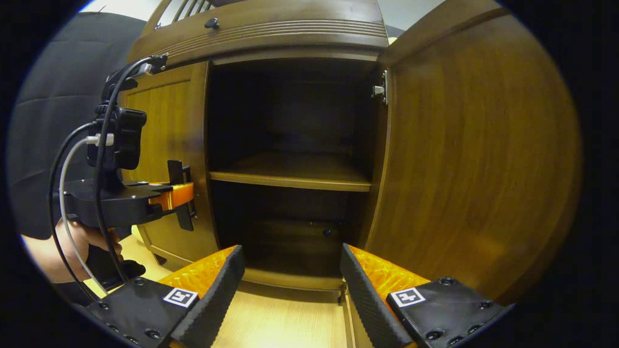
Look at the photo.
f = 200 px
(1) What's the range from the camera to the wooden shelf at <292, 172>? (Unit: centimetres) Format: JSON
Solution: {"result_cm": 34}
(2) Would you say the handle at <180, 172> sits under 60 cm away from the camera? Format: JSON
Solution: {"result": true}
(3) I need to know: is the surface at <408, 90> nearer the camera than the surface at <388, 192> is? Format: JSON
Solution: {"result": true}
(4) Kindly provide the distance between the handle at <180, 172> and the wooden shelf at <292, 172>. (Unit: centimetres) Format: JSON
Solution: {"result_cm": 19}
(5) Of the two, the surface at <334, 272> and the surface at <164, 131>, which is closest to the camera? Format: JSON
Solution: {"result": "surface at <164, 131>"}
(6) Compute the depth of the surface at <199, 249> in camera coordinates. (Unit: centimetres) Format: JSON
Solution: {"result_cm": 35}
